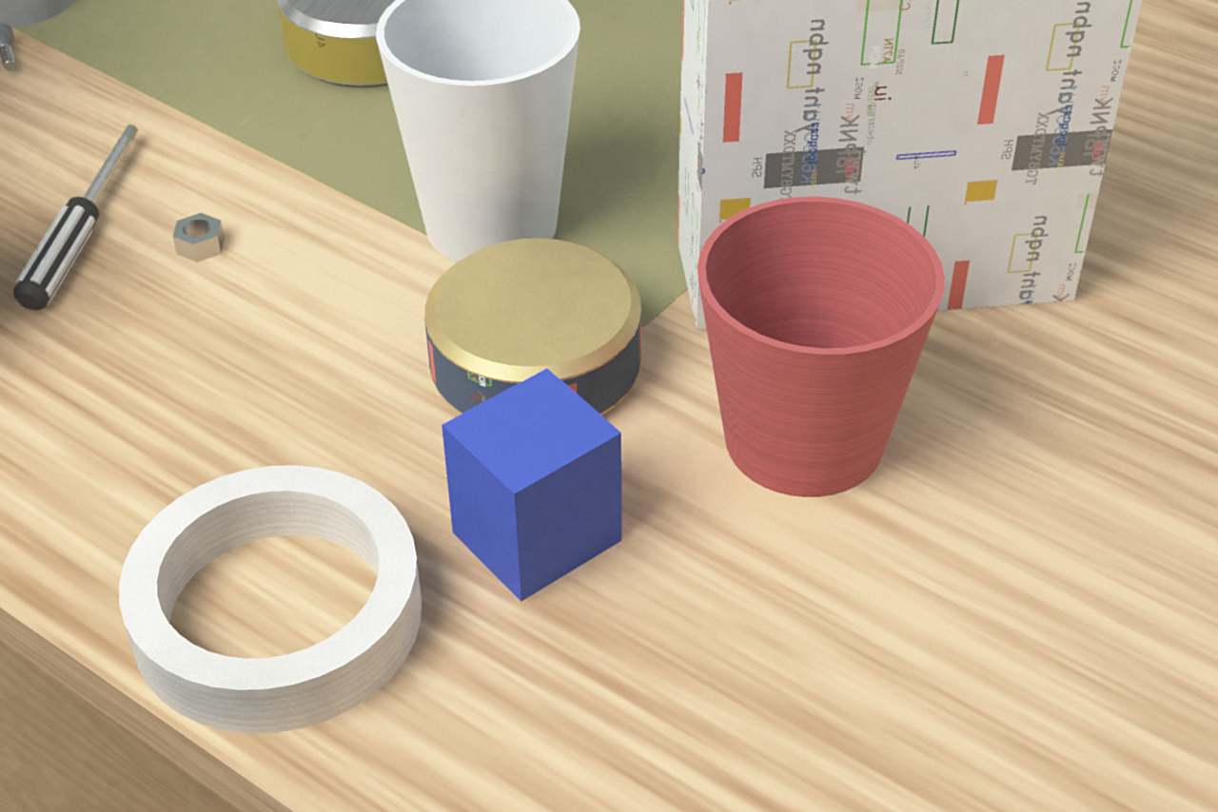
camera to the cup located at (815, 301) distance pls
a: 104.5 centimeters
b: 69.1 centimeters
b
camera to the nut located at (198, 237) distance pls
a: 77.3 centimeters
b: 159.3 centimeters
a
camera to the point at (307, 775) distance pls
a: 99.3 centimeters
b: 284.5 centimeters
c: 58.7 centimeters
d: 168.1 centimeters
c
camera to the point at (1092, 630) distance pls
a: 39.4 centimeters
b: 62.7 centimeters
b
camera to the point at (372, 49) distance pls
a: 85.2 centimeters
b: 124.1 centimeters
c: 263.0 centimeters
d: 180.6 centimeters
a
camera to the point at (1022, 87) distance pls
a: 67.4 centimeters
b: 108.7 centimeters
a
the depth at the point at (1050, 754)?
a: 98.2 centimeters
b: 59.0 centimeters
b
